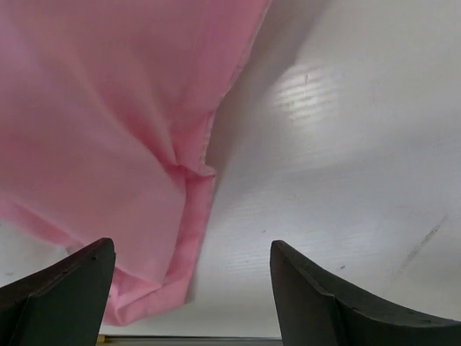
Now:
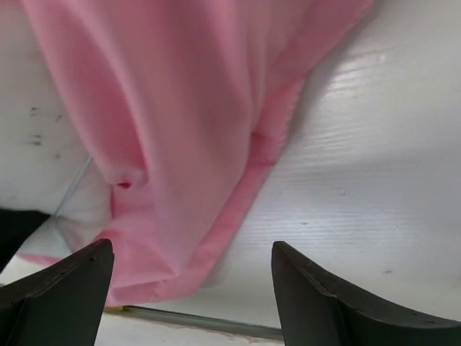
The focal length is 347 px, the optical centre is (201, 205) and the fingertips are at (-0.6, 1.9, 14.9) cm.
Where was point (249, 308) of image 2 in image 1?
[221, 323]
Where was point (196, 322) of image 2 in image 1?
[174, 343]
